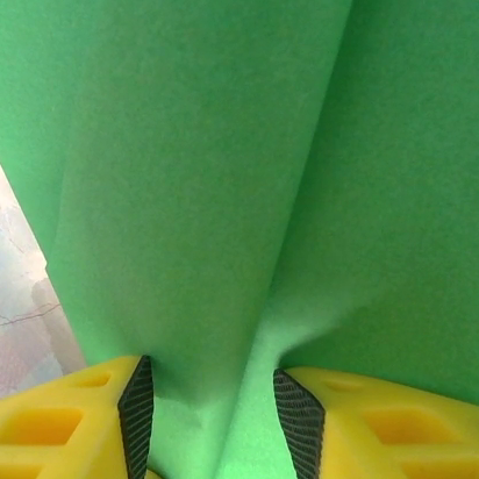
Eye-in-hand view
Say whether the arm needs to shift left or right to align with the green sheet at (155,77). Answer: left
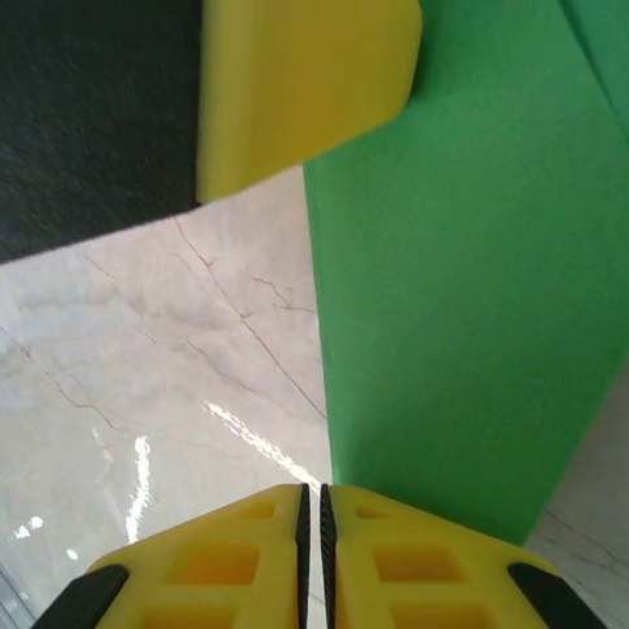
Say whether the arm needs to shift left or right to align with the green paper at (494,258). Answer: right
